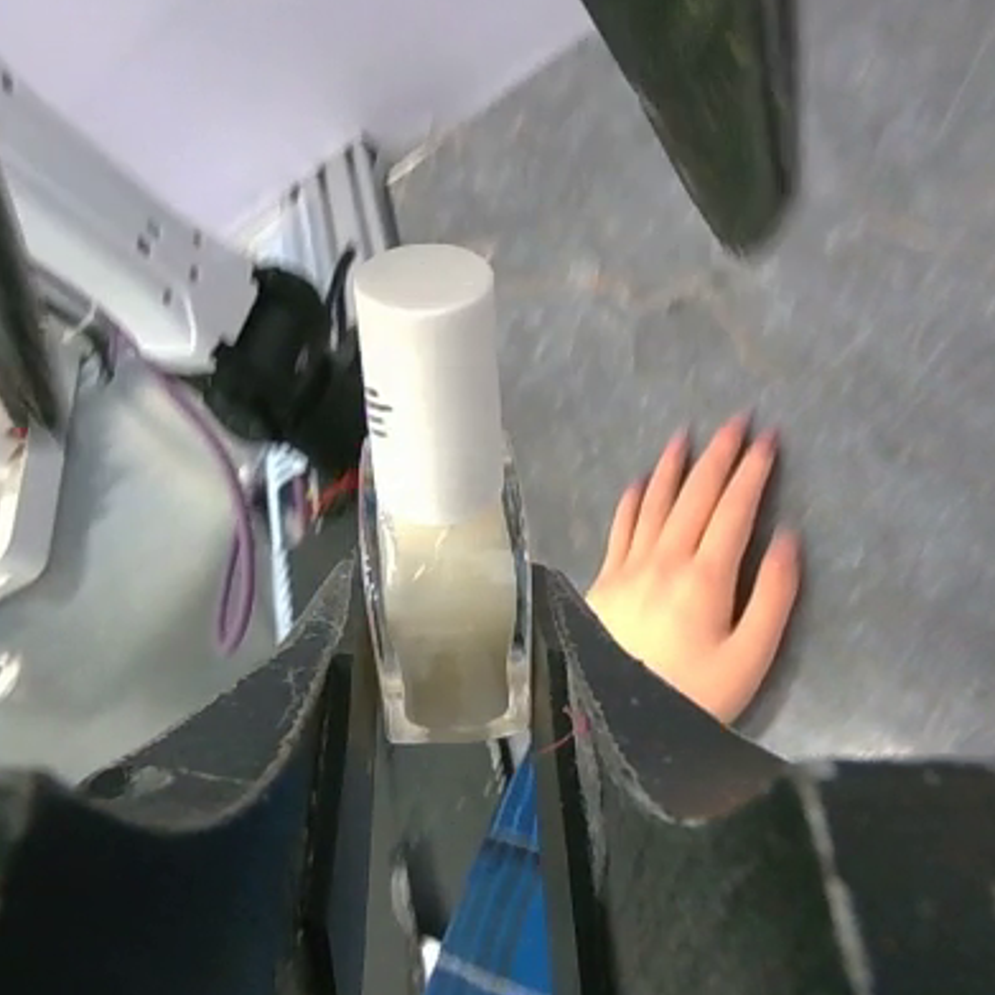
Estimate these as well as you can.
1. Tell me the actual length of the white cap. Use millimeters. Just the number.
33
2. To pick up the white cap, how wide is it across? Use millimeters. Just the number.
15
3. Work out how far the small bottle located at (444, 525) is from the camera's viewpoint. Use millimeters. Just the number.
123
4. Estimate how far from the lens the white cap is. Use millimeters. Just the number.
107
